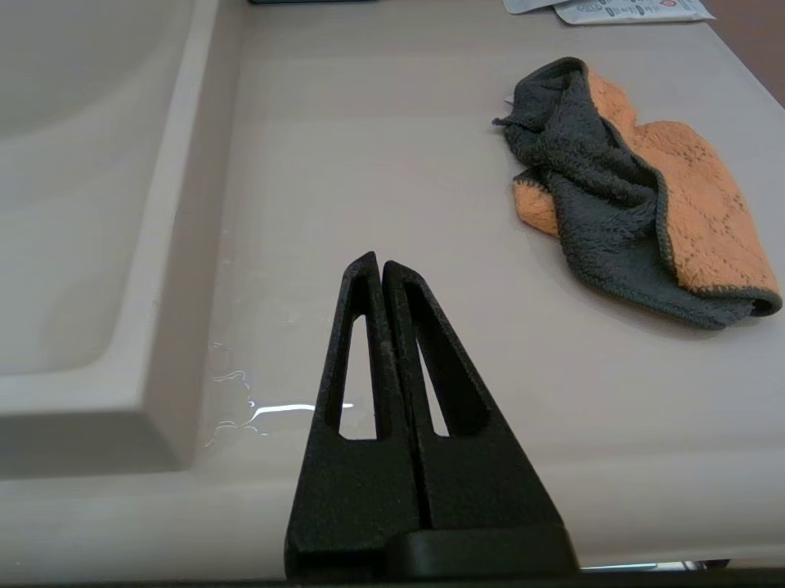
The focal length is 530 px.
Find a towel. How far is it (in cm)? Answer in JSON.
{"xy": [626, 186], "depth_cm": 27.4}
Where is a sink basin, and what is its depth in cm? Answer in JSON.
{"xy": [12, 113], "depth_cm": 39.3}
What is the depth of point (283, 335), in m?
0.26
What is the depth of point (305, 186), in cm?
30.7
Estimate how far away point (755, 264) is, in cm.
25.5
